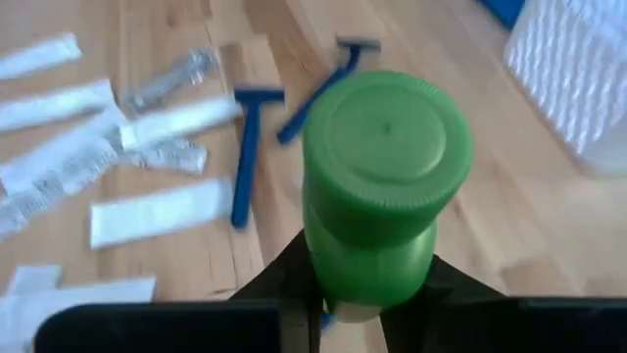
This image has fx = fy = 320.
As seen in the photo, which lies farther from the camera: the point at (54,240) or the point at (10,101)?
Answer: point at (10,101)
Let me check the distance from the point at (388,39) to the point at (54,240). In inches, please. Roughly is fine. Digits only.
Answer: 12
How far away does the point at (388,39) sit from the point where this was shot (inches)? Roughly is fine. Digits only.
Answer: 11
